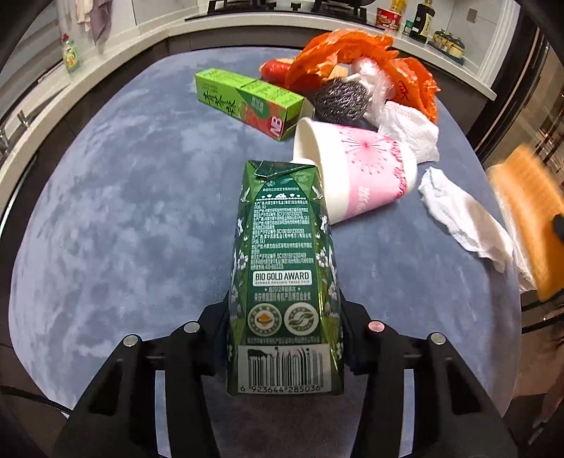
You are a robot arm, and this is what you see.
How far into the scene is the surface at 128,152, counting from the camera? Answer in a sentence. Seen from the camera, the surface at 128,152 lies at a depth of 19.0 cm.
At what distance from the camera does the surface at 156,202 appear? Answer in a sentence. The range from the camera to the surface at 156,202 is 16.2 cm.
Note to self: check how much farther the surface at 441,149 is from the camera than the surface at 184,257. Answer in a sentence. From the camera, the surface at 441,149 is more distant than the surface at 184,257 by 8.8 cm.
